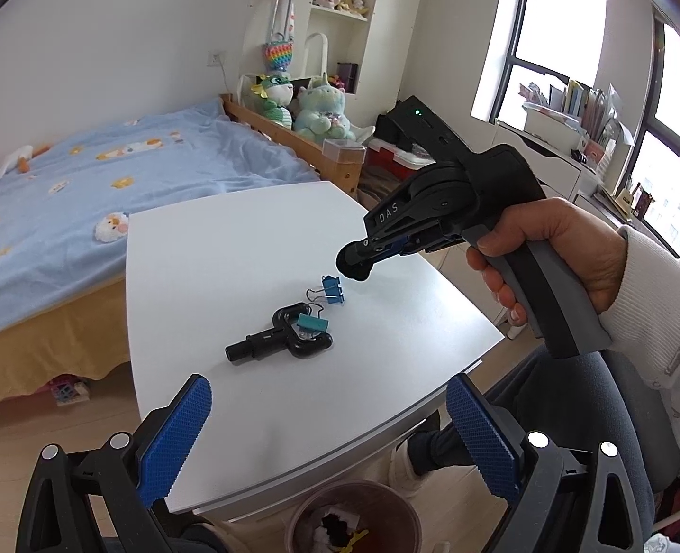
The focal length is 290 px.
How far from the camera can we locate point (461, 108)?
1423mm

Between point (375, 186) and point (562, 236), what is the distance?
4.785 ft

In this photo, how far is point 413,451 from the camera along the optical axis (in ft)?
1.723

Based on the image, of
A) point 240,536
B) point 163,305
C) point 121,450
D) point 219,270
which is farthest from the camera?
point 240,536

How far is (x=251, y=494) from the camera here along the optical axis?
0.169 m

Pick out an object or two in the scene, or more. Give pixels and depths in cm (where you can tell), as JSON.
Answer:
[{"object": "blue binder clip", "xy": [335, 290], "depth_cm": 27.0}, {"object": "white table", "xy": [230, 242], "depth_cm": 32.4}, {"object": "round brown trash bin", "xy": [401, 509], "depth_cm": 35.5}, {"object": "blue blanket", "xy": [87, 176]}, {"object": "teal binder clip", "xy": [312, 324], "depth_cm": 23.9}]

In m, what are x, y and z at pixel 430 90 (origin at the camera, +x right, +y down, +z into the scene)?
(0.579, -1.182, 1.513)

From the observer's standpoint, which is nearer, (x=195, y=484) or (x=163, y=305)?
(x=195, y=484)

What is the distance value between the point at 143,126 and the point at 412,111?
4.389ft

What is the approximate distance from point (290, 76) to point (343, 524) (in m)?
1.655

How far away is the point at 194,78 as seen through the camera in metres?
1.066

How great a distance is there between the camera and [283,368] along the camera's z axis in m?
0.215

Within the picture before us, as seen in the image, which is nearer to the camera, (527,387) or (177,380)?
(177,380)

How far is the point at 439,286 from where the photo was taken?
0.331 m

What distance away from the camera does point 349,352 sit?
23.9cm

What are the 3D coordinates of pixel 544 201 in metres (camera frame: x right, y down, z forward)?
(0.117, -0.045, 0.134)

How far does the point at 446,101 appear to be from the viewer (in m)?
1.472

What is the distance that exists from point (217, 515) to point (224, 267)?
252 mm
